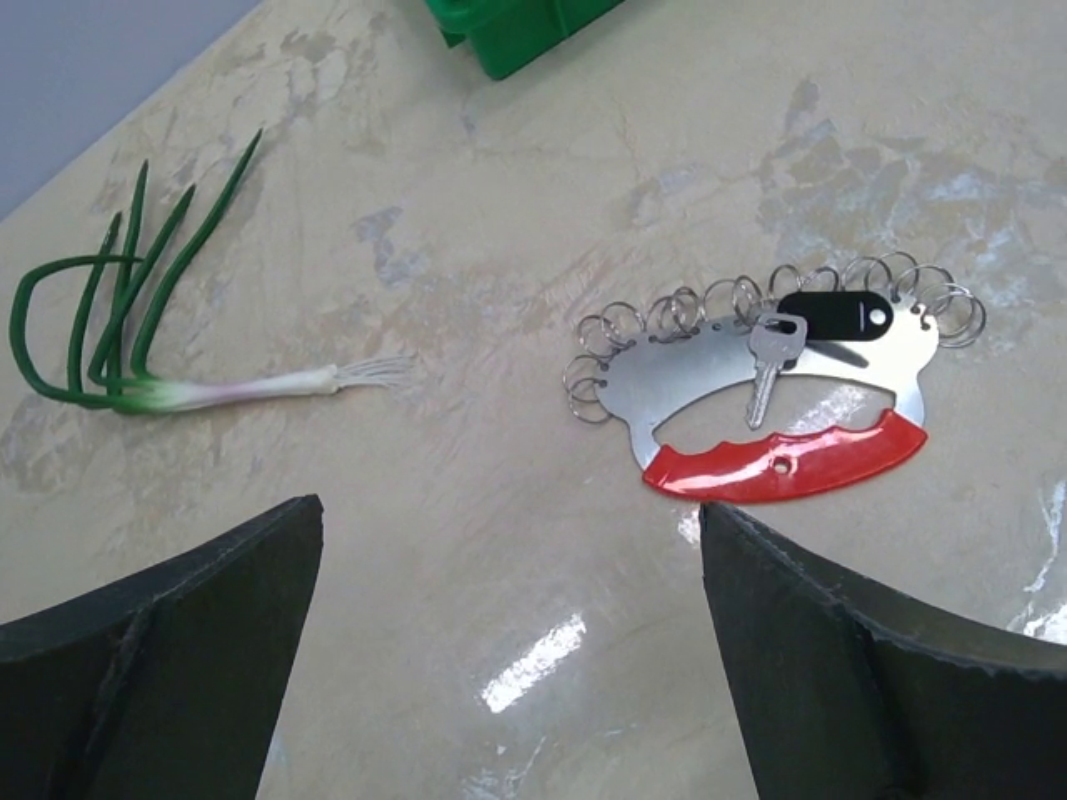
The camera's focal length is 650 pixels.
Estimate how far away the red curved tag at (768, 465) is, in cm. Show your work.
Real size ≈ 11.4 cm
Edges: (650, 484), (923, 441)
Size in pixels = √((923 − 650)² + (484 − 441)²) = 276 px
Distance from the camera = focal length × real size ÷ size in pixels = 650 × 11.4 ÷ 276 = 26.8 cm
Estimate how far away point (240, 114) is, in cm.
45.0
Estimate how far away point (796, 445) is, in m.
0.280
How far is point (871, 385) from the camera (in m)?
0.281
